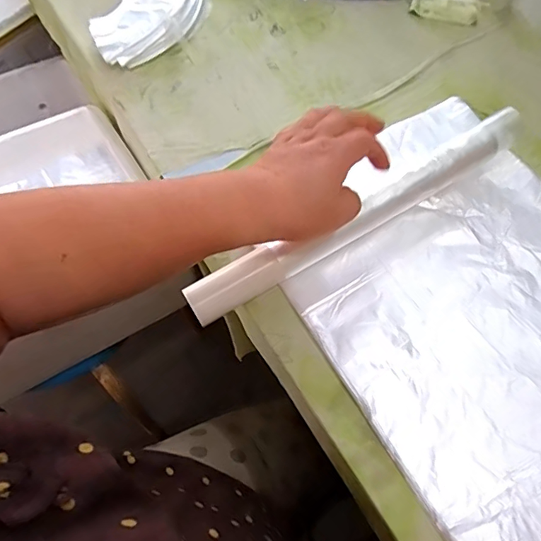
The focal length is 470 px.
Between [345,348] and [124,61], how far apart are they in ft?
1.541

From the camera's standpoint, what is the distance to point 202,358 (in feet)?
3.480

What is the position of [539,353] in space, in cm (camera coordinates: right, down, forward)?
(25.2, 7.7, 42.2)

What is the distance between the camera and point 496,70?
602 mm

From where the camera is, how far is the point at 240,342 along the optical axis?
0.777 m

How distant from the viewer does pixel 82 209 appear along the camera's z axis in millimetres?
323

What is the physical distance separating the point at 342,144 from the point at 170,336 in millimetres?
770

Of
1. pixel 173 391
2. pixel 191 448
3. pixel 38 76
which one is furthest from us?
pixel 38 76

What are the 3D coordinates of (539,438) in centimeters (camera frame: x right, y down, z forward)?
(23.4, 14.6, 38.8)

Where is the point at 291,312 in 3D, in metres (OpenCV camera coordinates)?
(0.020, 0.042, 0.460)

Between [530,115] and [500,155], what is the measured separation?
0.093 metres

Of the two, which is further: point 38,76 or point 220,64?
point 38,76

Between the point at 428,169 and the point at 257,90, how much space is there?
252mm

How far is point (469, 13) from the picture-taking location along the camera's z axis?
64.5 centimetres

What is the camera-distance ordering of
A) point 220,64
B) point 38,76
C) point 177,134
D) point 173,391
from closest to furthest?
point 177,134 < point 220,64 < point 173,391 < point 38,76

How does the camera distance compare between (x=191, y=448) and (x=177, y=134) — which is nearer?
(x=191, y=448)

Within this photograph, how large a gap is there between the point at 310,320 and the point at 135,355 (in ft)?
2.266

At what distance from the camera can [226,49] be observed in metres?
0.658

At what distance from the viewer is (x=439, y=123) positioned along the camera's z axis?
0.564m

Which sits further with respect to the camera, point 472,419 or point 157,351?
point 157,351

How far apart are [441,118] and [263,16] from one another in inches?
11.66

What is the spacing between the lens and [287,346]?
0.445m

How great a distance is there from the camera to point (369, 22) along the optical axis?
2.182 ft
